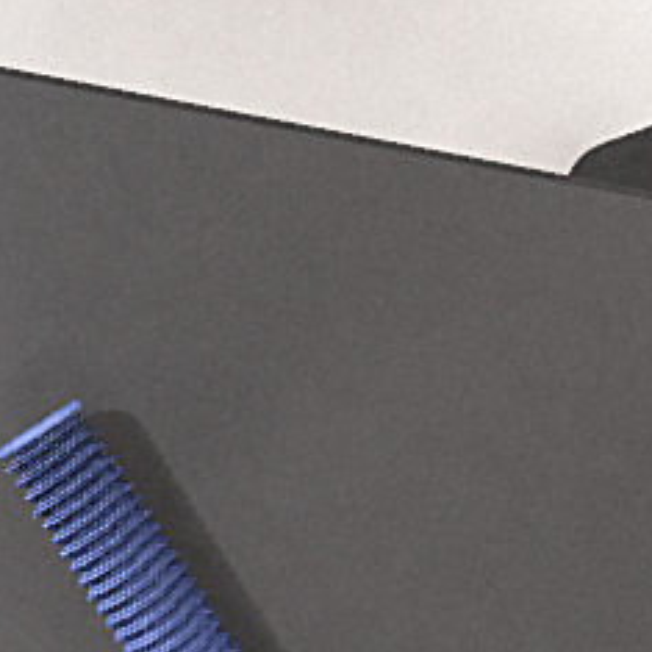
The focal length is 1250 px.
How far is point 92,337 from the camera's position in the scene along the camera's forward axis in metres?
0.252

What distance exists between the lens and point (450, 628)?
0.262 m

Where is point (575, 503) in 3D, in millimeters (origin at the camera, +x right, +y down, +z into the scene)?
(51, 37, 264)

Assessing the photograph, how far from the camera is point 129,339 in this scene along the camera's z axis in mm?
252

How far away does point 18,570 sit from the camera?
0.251 meters

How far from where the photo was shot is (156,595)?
23.2cm

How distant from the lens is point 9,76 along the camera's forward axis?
0.815 ft

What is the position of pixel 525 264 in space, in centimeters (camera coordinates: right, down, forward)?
(4.0, -1.2, 26.2)

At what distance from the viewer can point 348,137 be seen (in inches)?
10.15

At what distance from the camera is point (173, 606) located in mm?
231

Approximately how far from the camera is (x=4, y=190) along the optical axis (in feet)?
0.816

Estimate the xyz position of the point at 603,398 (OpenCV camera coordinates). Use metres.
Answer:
(0.057, 0.015, 0.265)
